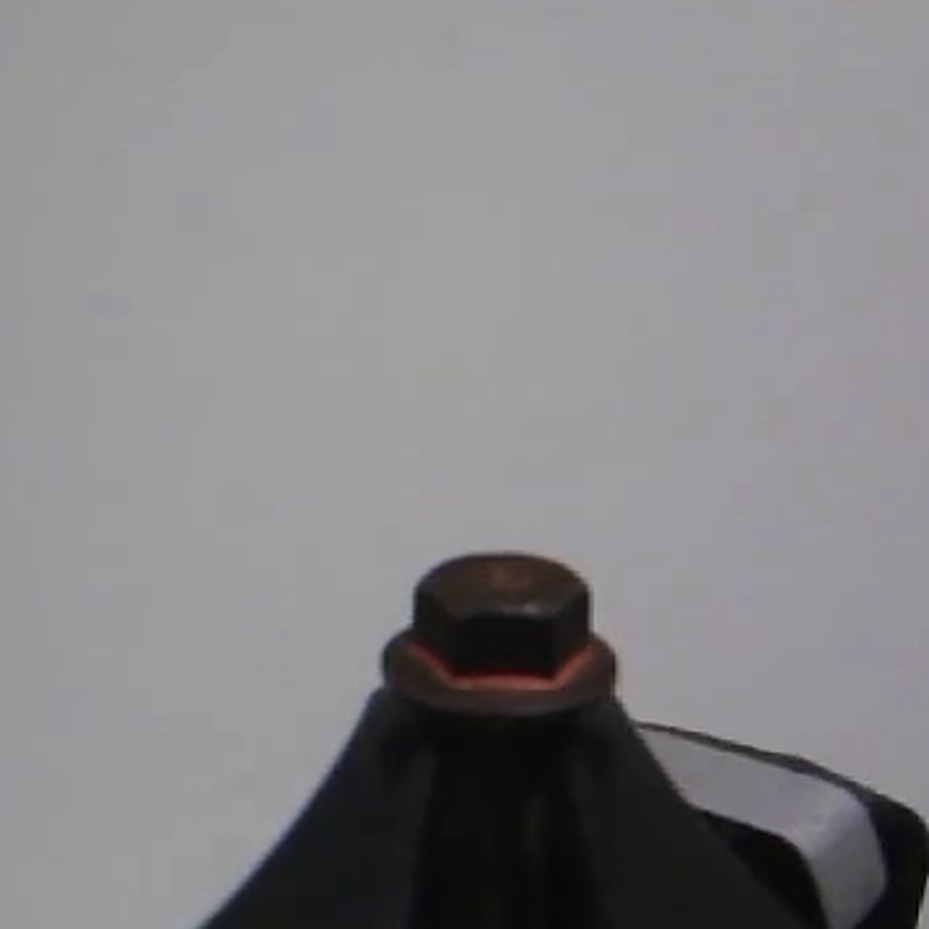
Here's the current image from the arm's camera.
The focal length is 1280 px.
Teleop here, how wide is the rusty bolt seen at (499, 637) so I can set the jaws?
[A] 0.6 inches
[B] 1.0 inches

[A] 0.6 inches

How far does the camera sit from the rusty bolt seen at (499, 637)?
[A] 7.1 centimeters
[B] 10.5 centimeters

[B] 10.5 centimeters

